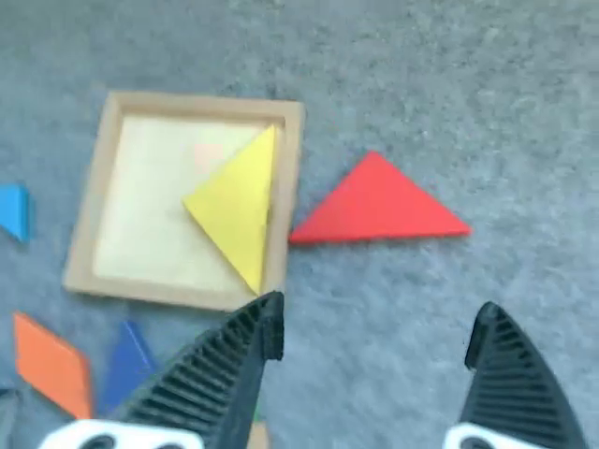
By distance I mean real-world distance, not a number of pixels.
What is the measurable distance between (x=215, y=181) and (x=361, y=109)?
0.095m

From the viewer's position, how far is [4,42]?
28.9 cm

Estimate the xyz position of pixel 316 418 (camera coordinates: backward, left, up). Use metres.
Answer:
(-0.211, -0.003, -0.097)

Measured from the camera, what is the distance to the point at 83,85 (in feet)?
0.897

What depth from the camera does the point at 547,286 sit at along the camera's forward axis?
0.214 m

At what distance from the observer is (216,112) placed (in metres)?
0.251

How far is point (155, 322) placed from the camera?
231mm

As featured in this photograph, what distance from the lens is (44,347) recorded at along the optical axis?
225 millimetres

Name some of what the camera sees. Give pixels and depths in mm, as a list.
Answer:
- red triangle (379, 204): 226 mm

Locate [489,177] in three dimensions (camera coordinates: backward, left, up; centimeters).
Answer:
(-23.2, -9.8, 2.6)

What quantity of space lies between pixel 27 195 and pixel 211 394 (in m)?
0.236

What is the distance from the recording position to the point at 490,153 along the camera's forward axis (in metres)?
0.235

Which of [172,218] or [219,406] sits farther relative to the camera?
[172,218]

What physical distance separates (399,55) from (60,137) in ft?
0.709

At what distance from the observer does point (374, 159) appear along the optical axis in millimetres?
234

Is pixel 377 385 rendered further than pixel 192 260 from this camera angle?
No

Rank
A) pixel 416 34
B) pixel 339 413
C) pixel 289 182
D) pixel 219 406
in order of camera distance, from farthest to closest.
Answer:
pixel 416 34
pixel 289 182
pixel 339 413
pixel 219 406

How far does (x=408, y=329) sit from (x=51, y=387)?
0.614ft
